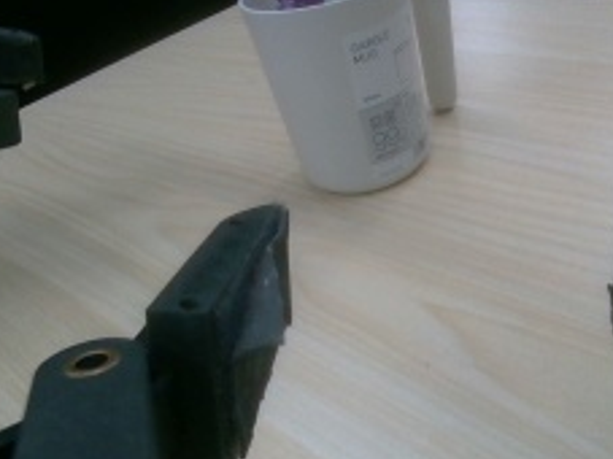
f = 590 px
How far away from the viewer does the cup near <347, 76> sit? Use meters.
0.249m
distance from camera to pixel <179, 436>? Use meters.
0.075m
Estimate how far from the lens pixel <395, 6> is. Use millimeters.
243mm
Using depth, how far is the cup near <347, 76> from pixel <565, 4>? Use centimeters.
27.5cm
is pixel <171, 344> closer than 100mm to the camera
yes
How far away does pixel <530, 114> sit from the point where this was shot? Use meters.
0.309m
